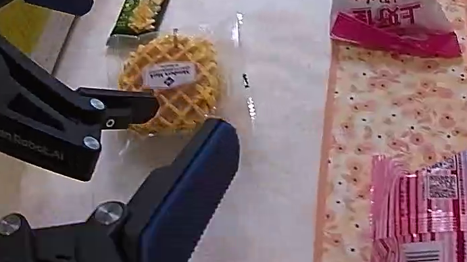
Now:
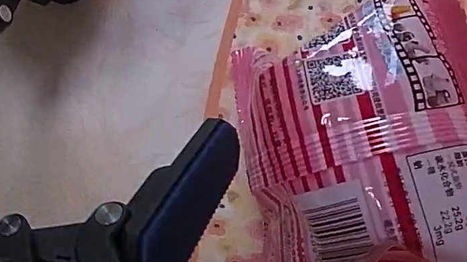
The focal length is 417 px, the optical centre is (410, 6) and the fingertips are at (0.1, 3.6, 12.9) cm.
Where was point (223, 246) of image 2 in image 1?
out of view
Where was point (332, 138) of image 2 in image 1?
[434, 217]
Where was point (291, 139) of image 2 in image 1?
[411, 214]
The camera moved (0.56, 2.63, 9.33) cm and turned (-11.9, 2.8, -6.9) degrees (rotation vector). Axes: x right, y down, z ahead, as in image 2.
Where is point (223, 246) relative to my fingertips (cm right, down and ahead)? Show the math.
Same point in image 1: out of view, so can't triangulate
Depth: about 13.6 cm
Right of the camera: about -7.6 cm
Down from the camera: about 9.8 cm
From the fingertips = (right, down, depth) - fingertips = (-7.6, 9.8, 13.6) - (0.1, 3.6, 12.9) = (-7.7, 6.2, 0.7) cm
Between the fingers? no
